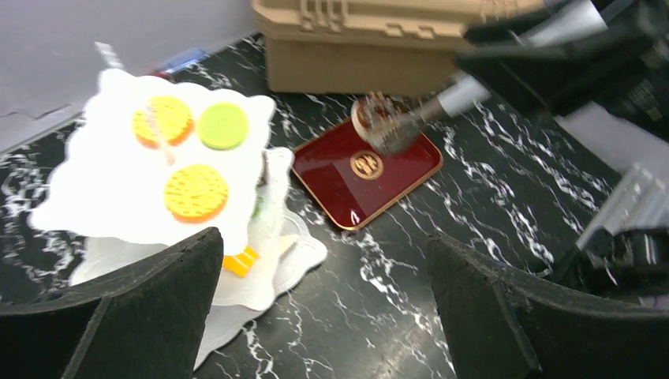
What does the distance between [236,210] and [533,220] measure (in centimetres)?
55.2

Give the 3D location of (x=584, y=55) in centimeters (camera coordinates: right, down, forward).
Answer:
(17.3, -9.2, 22.7)

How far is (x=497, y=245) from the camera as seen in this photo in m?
0.571

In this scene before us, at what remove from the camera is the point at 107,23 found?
1.690ft

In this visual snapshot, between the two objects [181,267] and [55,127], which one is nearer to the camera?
[181,267]

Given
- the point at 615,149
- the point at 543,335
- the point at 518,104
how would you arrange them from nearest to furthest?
the point at 543,335 < the point at 518,104 < the point at 615,149

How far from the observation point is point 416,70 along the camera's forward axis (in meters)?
0.588

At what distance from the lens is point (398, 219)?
565mm

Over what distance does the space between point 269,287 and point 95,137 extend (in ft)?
0.676

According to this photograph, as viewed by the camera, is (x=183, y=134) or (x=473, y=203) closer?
(x=183, y=134)

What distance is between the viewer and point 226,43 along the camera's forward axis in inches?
26.40

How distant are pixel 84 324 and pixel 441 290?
110 mm

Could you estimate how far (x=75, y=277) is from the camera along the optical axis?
1.074 feet

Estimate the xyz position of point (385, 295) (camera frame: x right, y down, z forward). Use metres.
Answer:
(0.085, 0.154, 0.510)

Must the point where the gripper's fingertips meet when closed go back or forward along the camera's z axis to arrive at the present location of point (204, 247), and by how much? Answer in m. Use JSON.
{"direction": "back", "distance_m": 0.021}

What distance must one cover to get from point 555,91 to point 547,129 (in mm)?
520

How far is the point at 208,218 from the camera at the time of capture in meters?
0.258

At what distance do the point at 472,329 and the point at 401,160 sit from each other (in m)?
0.526

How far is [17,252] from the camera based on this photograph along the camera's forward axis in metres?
0.464

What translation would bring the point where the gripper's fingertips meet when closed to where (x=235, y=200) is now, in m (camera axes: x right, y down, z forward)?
(-0.070, -0.012, 0.118)

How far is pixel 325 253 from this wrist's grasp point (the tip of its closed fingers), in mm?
356

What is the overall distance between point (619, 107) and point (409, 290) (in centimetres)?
35.2

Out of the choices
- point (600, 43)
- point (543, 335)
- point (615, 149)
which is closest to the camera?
point (543, 335)

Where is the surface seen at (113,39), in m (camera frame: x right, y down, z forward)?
(-0.342, -0.245, 0.537)

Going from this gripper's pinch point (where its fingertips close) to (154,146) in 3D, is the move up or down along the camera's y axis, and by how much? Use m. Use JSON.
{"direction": "up", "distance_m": 0.055}

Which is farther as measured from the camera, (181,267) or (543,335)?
(181,267)

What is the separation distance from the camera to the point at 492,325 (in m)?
0.089
